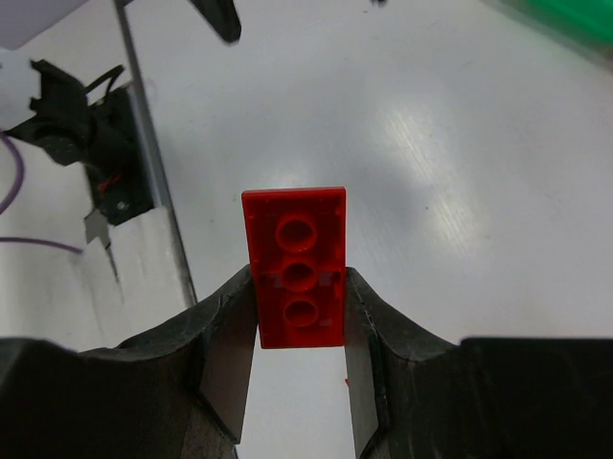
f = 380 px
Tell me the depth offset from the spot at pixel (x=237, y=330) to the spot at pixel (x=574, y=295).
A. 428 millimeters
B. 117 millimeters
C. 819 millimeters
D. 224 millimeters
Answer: D.
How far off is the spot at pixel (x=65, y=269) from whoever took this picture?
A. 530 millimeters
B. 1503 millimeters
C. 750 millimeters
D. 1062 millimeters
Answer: A.
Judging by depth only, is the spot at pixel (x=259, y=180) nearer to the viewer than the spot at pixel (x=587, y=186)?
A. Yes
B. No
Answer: B.
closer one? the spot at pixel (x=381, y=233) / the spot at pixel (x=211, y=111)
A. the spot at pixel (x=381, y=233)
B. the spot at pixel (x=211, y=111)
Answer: A.
